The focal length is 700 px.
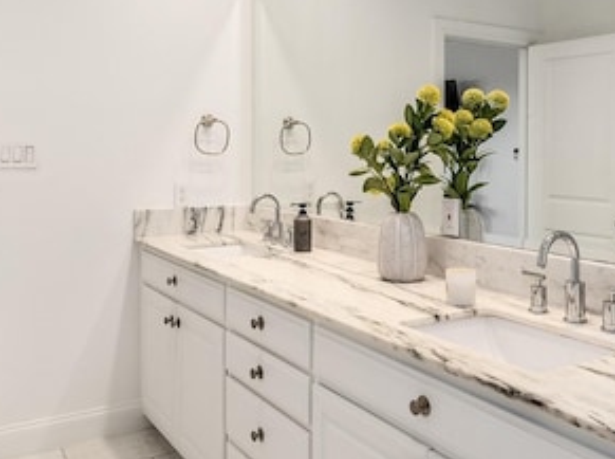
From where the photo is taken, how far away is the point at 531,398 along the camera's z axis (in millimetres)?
1206

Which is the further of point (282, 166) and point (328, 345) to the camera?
point (282, 166)

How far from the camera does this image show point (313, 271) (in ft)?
8.03

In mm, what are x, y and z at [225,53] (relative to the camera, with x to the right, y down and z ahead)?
(-395, -855, 3359)

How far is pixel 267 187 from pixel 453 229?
1320 millimetres

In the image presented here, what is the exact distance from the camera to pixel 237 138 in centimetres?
345

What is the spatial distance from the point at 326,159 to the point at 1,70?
4.53 ft

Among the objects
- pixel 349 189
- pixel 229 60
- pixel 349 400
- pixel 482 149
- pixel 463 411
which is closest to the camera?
pixel 463 411

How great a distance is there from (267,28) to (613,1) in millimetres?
1905

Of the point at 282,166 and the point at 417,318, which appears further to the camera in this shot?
the point at 282,166

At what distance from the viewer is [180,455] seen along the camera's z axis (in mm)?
3008

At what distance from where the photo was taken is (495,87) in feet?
6.77

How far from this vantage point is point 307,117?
121 inches

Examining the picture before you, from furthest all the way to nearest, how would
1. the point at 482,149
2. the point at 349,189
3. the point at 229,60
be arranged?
the point at 229,60
the point at 349,189
the point at 482,149

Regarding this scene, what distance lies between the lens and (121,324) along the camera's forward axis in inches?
129

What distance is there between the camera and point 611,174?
1.74 m

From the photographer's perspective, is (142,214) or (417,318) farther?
(142,214)

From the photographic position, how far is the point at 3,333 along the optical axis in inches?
120

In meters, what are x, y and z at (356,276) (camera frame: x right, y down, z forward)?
(0.17, 0.15, 2.36)

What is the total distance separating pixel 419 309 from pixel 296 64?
1613mm

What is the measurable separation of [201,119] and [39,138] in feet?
2.37

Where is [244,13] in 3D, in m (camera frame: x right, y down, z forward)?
(-0.31, -1.07, 3.40)

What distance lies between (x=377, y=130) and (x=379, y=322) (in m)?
1.11
